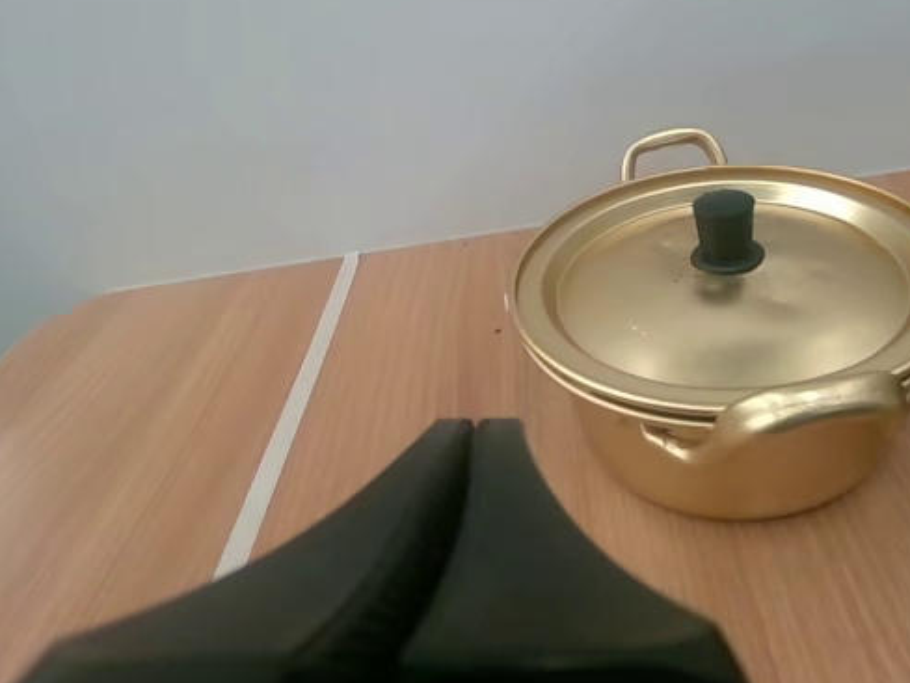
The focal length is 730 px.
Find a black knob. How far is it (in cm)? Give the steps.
Position in the image: (724, 233)
Opposite edges: (727, 190), (727, 274)
Size in pixels = 274 - 190 = 84 px
Actual size ~ 3.2 cm
Distance from the camera = focal length * actual size / size in pixels = 730 * 3.2 / 84 = 27.8 cm
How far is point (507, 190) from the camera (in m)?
0.49
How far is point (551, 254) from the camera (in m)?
0.31
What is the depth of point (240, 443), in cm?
35.2
